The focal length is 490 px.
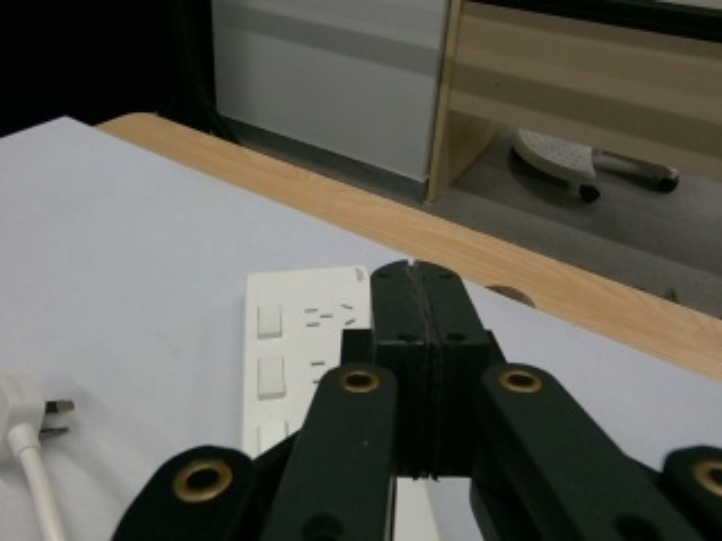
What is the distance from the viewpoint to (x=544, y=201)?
165.1 cm

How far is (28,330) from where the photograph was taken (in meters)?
0.326

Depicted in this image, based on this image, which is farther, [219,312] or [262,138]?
[262,138]

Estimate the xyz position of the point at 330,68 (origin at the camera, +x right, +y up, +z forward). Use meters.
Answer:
(-0.094, 0.628, 1.523)

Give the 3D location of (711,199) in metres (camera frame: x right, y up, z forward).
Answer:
(1.248, 0.253, 1.711)

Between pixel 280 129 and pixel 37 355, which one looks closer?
pixel 37 355

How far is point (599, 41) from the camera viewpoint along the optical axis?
1.148 meters

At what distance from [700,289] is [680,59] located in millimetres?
621

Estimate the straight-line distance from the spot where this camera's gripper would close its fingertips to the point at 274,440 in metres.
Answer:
0.162

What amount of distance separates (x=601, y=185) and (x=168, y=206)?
66.70 inches

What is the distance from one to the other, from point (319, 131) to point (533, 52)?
2.411 feet

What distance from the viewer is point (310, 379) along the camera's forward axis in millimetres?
272

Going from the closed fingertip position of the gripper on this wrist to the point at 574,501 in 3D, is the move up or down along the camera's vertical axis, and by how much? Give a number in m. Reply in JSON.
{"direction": "down", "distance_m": 0.017}

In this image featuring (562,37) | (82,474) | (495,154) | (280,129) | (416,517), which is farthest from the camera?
(495,154)

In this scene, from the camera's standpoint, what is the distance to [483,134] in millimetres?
1812

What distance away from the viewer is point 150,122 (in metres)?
0.632

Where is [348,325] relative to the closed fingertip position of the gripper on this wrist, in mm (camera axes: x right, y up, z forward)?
(-18, -28, 193)

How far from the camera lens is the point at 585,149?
1.734 metres

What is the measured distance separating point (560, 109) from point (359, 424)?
1398 mm

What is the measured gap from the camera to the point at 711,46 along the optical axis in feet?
3.409

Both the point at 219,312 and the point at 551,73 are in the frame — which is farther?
the point at 551,73

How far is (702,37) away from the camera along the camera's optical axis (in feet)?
3.300

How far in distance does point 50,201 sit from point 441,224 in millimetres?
361

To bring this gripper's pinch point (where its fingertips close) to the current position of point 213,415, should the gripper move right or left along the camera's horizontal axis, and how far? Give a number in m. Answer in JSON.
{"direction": "left", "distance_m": 0.095}

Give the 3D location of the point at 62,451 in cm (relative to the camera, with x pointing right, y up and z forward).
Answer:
(-15.8, -9.6, 26.1)

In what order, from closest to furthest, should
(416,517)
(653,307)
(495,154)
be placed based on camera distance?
(416,517), (653,307), (495,154)

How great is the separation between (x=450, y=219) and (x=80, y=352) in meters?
1.340
